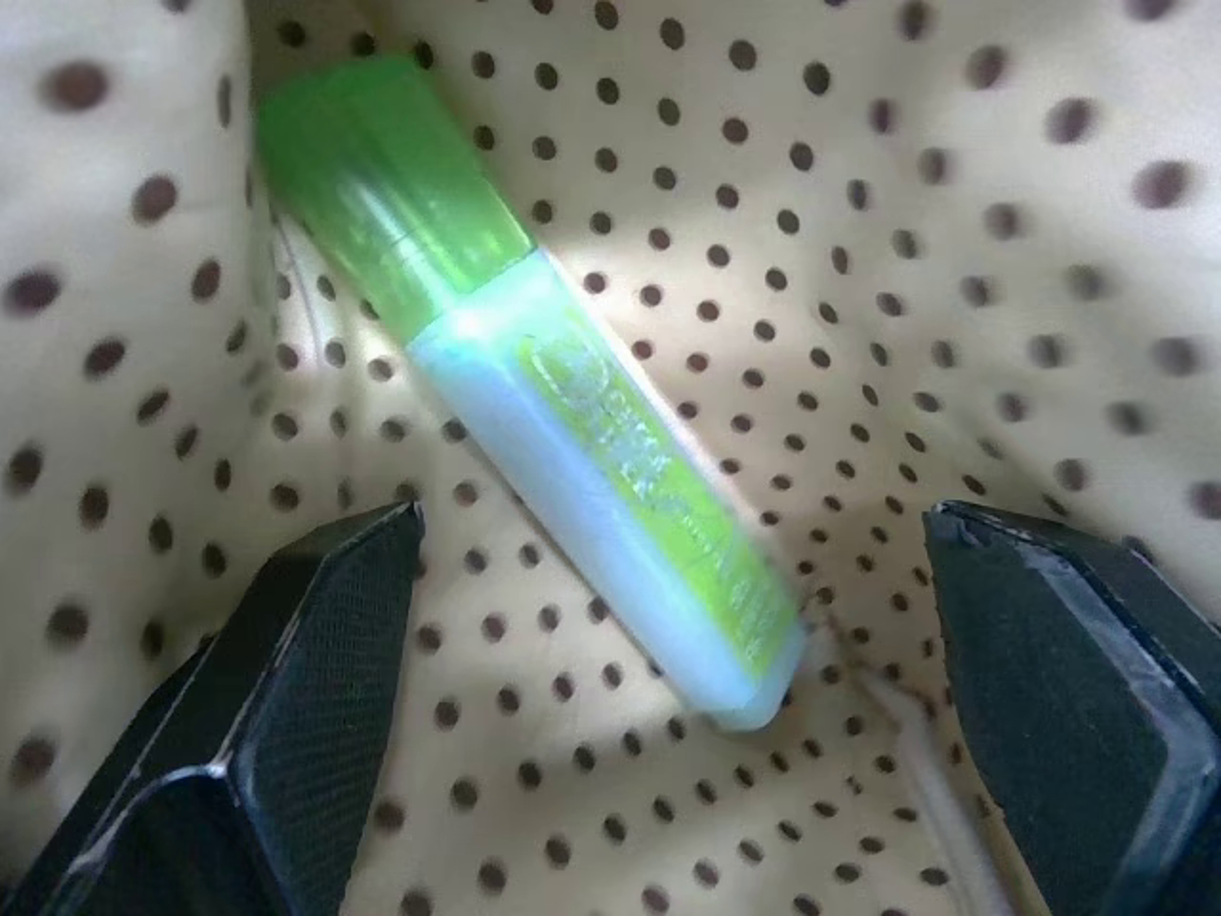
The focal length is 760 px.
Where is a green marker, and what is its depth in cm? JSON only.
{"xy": [537, 390], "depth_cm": 10.1}
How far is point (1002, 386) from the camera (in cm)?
8.5
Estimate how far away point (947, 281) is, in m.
0.09
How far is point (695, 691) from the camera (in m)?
0.12
